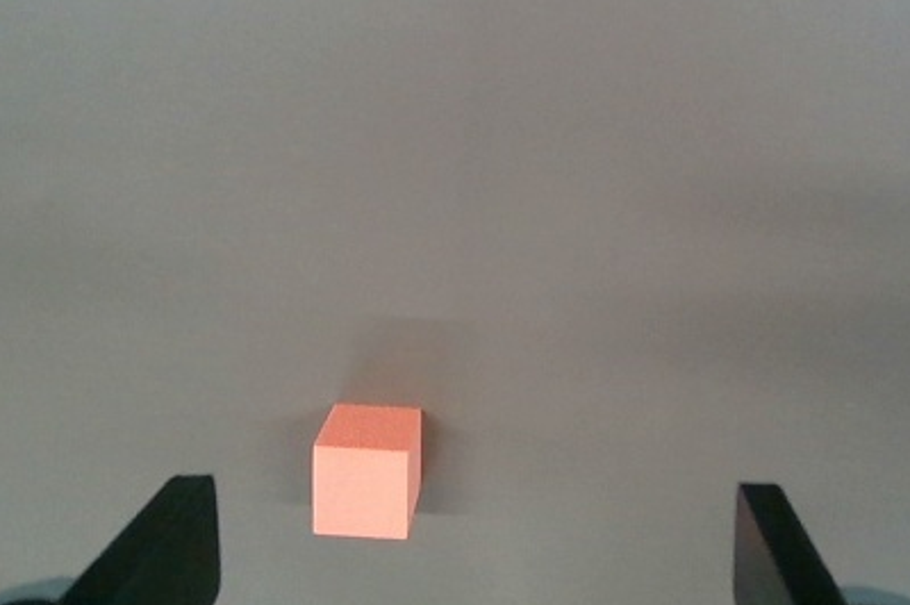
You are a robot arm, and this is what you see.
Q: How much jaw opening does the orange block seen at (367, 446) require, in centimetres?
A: 6.7
